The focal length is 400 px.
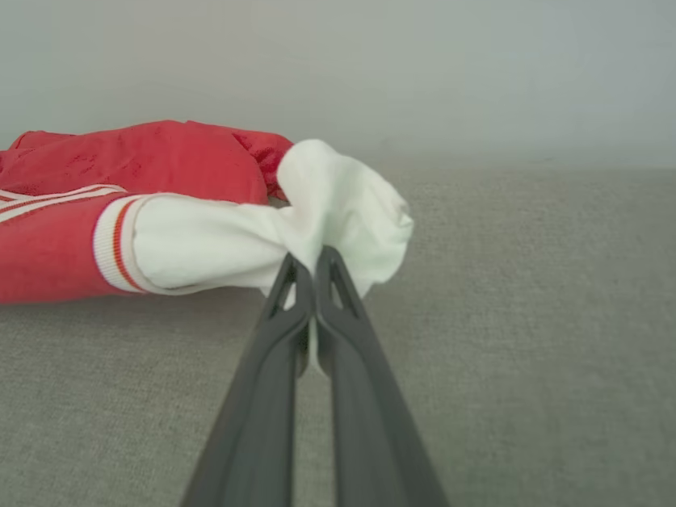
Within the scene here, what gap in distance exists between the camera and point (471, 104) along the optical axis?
1.408ft

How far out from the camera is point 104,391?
180 millimetres

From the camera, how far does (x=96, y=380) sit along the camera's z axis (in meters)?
0.183

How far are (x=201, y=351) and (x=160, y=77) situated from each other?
1.175 feet

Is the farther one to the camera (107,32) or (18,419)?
(107,32)

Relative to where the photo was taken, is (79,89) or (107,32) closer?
(107,32)

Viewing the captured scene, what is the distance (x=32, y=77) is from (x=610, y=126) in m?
0.664

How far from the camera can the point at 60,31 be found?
1.242 feet

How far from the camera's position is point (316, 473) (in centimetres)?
15.9

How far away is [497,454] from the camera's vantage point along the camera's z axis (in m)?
0.164

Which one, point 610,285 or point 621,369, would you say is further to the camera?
point 610,285

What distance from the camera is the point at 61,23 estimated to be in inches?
14.65

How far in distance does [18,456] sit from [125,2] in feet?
1.301

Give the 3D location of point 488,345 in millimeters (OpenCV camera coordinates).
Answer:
(71, 44, 194)

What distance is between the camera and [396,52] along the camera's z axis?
388mm

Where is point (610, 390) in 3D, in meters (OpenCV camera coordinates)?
(0.119, 0.060, 0.181)

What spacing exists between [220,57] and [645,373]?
1.400 ft

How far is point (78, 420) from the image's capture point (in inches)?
6.73

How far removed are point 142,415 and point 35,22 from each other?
44.0cm

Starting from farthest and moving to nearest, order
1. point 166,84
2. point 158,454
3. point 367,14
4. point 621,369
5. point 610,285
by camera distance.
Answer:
point 166,84 → point 367,14 → point 610,285 → point 621,369 → point 158,454

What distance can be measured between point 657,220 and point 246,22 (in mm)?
373

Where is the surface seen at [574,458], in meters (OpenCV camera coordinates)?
(0.093, 0.081, 0.163)

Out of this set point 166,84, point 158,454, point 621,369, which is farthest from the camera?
point 166,84
